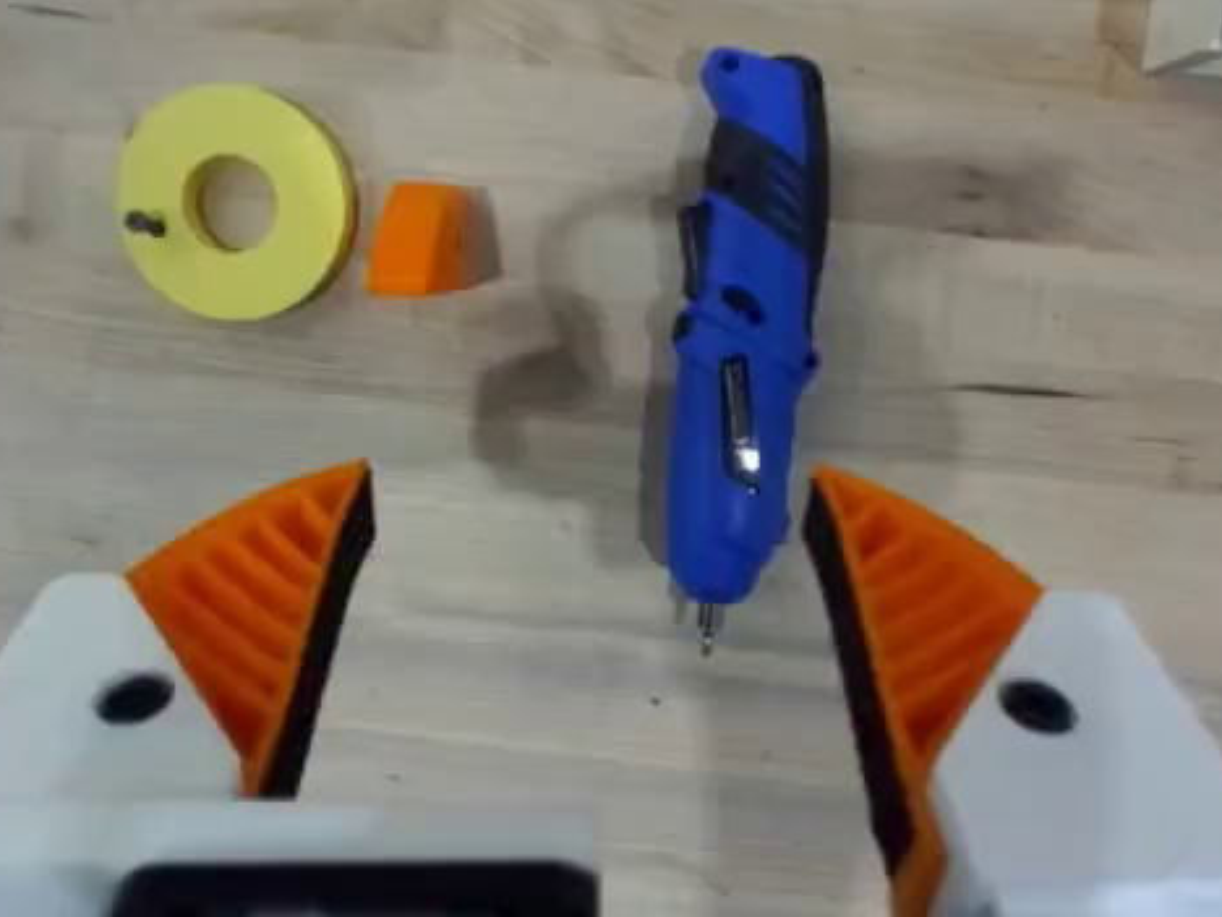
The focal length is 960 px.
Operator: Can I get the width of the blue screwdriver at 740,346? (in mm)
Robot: 53mm
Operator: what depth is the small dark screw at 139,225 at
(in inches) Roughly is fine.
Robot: 14in
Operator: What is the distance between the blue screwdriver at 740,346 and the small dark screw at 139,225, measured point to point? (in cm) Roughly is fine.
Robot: 23cm
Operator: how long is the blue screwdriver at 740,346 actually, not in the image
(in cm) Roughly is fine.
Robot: 20cm
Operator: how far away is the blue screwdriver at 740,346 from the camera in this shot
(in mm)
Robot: 348mm
